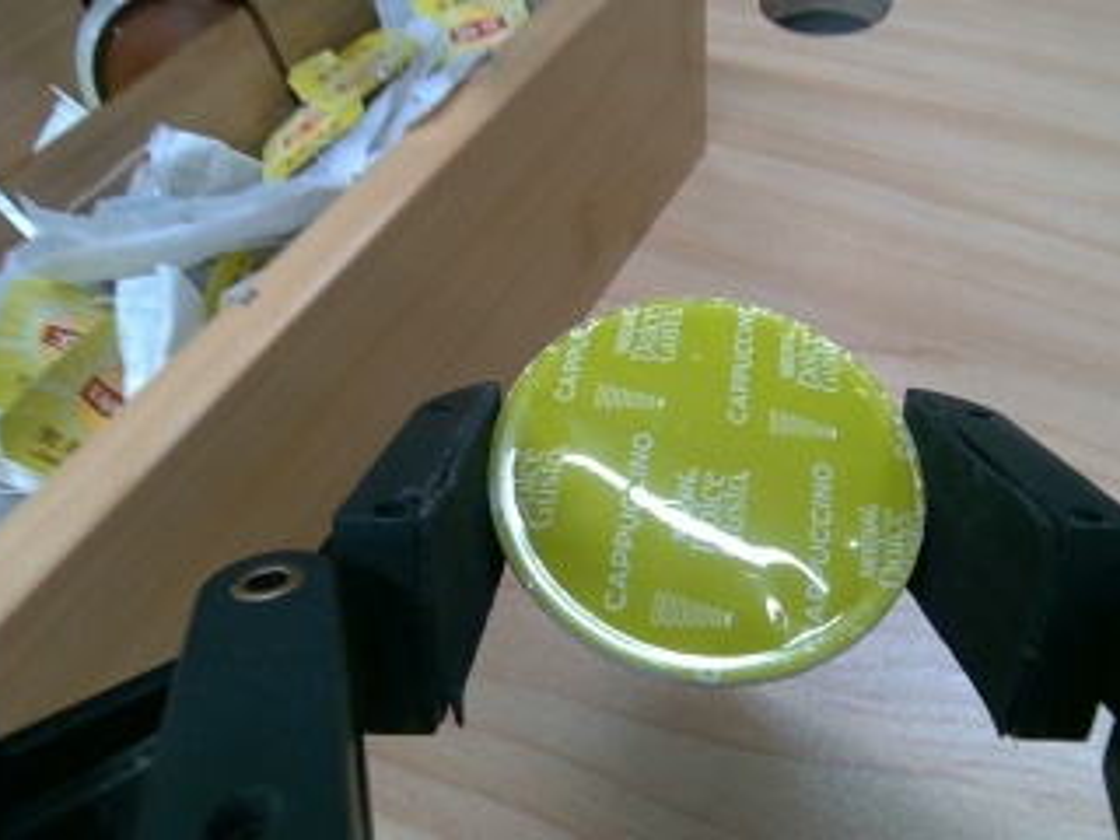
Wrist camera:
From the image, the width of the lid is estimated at five centimetres.
